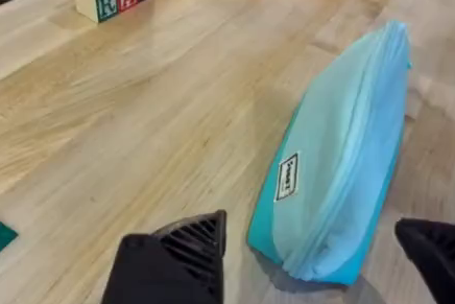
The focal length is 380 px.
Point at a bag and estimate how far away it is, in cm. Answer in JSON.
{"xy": [341, 162], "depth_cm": 20.4}
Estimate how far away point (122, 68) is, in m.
0.350
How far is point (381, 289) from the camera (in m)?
0.256
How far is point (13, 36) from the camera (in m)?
0.353
